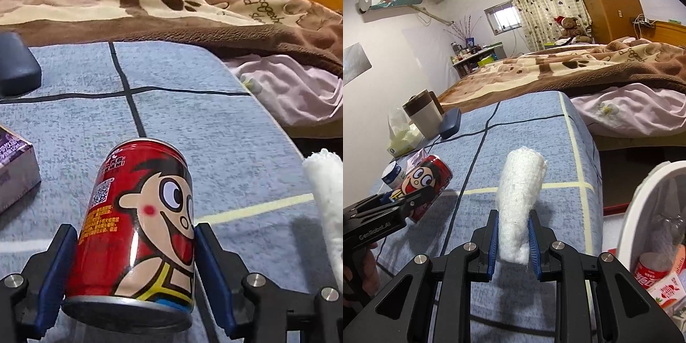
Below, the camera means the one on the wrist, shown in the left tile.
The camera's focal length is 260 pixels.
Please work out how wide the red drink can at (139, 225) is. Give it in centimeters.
4.7 cm
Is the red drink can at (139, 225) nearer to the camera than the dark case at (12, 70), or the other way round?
The red drink can
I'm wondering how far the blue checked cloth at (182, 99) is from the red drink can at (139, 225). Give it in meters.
0.198 m
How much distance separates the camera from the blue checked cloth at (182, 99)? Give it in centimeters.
26.6 cm
